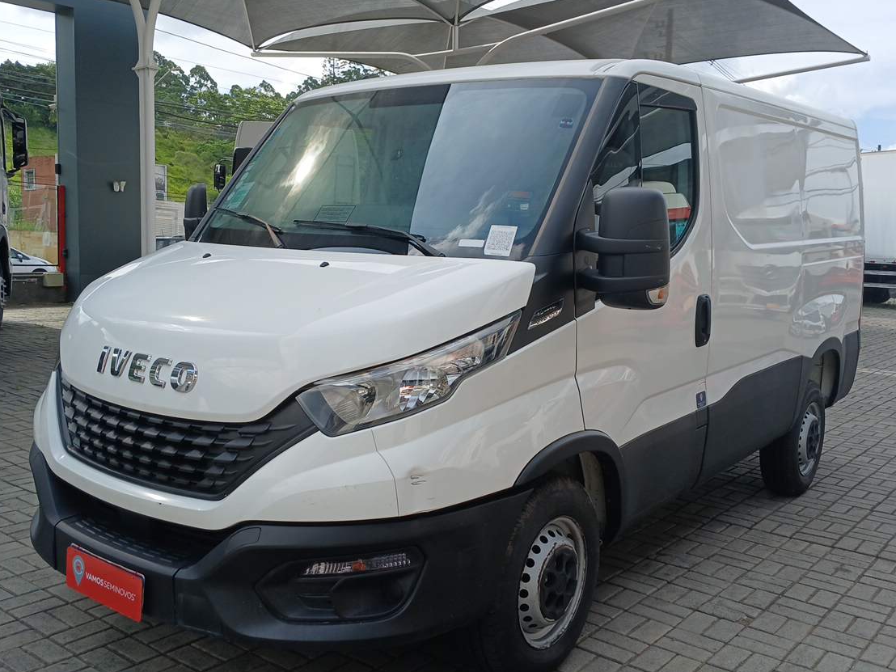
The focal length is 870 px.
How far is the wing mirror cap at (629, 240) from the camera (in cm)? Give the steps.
Edge pixels: (622, 187), (622, 308)
Physical span: about 36.8 cm
Span in pixels = 308 - 187 = 121 px
Depth = focal length * physical span / span in pixels = 870 * 36.8 / 121 = 264.6 cm
